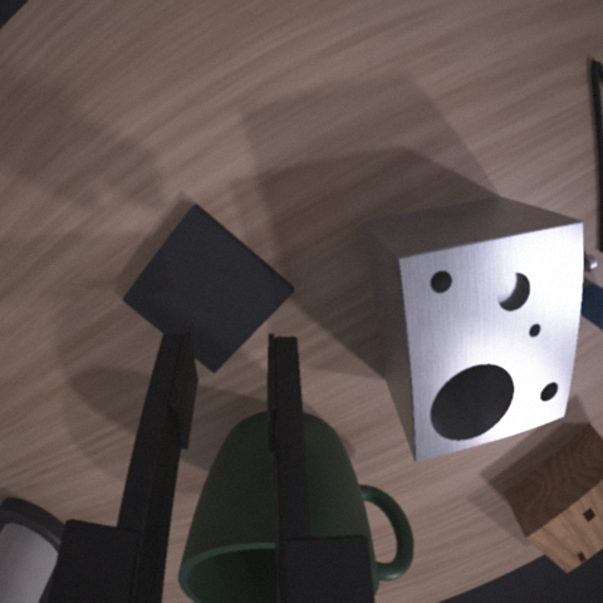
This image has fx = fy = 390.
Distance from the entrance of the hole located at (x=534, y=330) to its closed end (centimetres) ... 0.3 cm
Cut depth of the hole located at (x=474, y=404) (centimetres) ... 3.6 cm
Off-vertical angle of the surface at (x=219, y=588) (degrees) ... 1 deg
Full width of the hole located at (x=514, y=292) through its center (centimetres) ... 1.4 cm
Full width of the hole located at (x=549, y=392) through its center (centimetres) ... 1.0 cm
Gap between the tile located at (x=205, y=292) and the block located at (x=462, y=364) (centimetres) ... 3.8 cm
